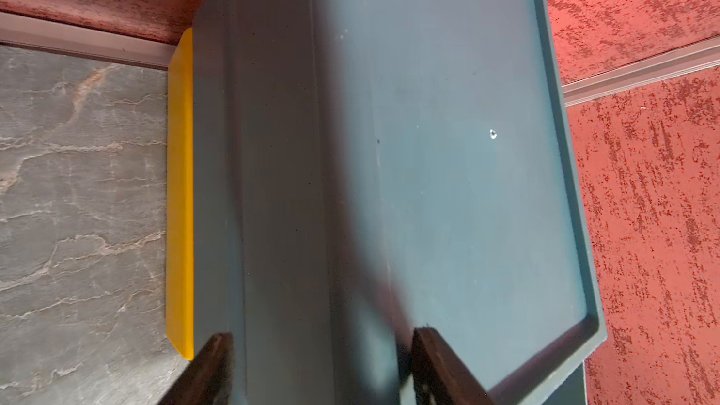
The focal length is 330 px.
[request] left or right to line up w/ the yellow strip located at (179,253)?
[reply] left
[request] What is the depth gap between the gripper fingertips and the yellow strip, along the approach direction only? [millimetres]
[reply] 105
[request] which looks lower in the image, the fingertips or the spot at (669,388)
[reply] the spot at (669,388)
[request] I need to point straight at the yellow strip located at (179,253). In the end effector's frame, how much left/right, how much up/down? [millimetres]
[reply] 95 to the left, then 61 down
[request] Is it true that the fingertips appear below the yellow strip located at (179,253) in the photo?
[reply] yes
